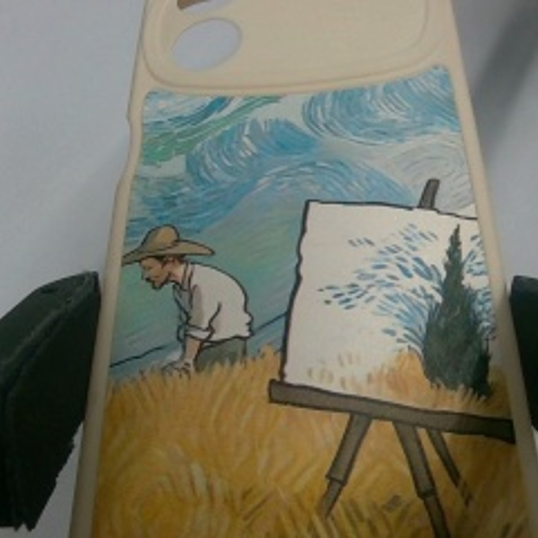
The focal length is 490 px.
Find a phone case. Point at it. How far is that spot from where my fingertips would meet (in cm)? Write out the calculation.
Where the fingertips would meet: at (301, 301), depth ≈ 11.4 cm
Phone case: at (308, 406), depth ≈ 7.8 cm
Forward = object depth − fingertip depth = 7.8 − 11.4 = -3.6 cm
Right of the fingertips ≈ -0.2 cm
Down from the fingertips ≈ 1.5 cm
Straight-line distance = √(forward² + right² + down²) = √((-3.6)² + (-0.2)² + 1.5²) = 3.9 cm
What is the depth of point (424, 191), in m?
0.091
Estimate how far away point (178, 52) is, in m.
0.113
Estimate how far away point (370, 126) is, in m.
0.098
